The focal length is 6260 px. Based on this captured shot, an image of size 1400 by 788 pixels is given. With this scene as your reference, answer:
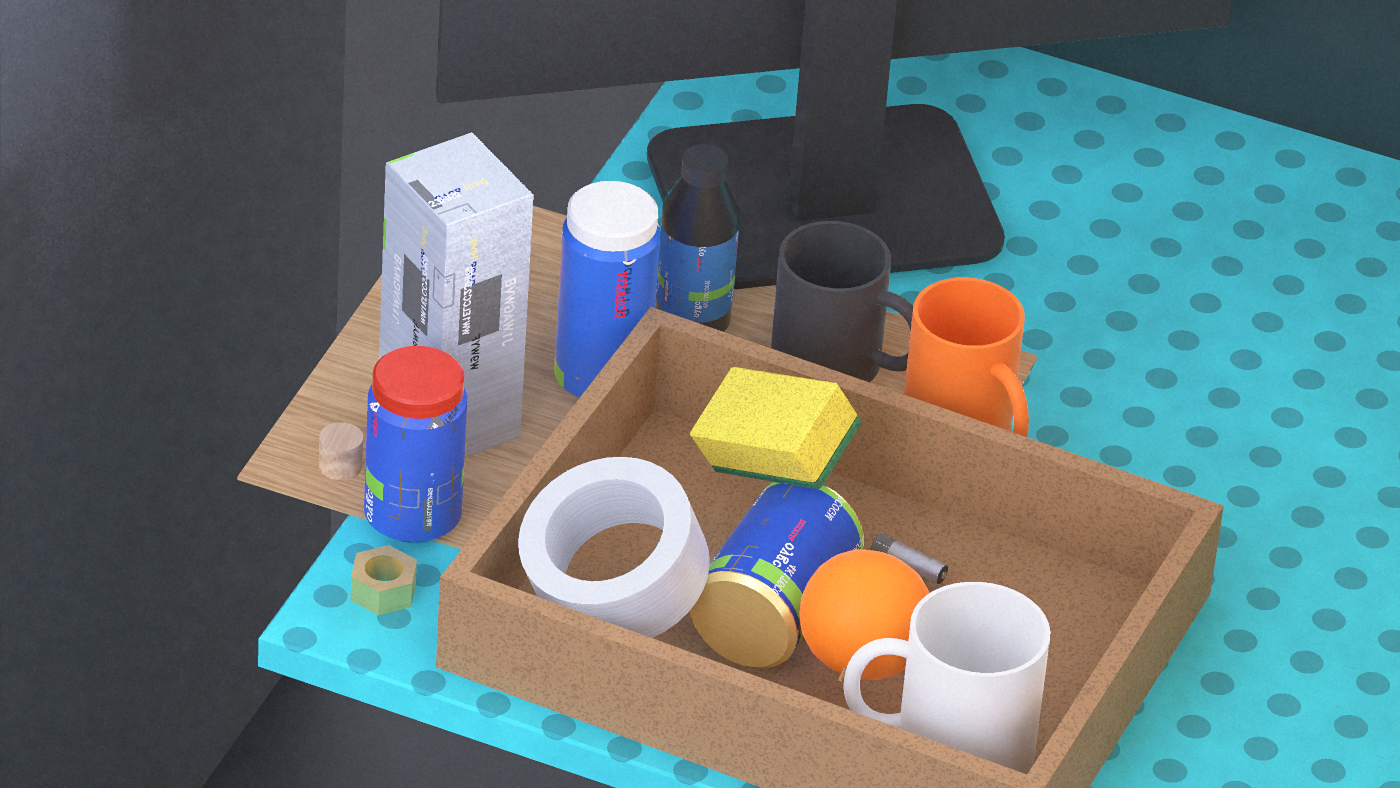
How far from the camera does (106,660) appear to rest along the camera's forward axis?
4.617m

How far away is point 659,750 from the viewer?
3847mm

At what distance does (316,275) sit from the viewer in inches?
188.92

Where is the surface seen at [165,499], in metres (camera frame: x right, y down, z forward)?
(-0.395, 0.078, 4.633)

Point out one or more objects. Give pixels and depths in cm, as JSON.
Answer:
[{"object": "can", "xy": [771, 572], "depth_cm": 386.2}, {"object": "nut", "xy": [386, 569], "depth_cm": 394.6}]

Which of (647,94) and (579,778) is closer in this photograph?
(579,778)

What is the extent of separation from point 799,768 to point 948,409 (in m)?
0.327

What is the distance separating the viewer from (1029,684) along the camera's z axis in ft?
12.381

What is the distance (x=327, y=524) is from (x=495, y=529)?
114.0cm

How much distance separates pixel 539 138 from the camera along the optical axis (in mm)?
5566

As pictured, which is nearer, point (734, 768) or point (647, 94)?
point (734, 768)

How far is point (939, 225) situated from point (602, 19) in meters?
0.290

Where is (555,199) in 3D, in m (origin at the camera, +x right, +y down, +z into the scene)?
(-0.127, -0.171, 5.500)

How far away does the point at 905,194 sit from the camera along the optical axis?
4.264 meters

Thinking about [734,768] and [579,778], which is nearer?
[734,768]

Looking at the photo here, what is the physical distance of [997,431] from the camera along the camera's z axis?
397.8 cm

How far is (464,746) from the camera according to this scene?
4961mm

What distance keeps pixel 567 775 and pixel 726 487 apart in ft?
3.121
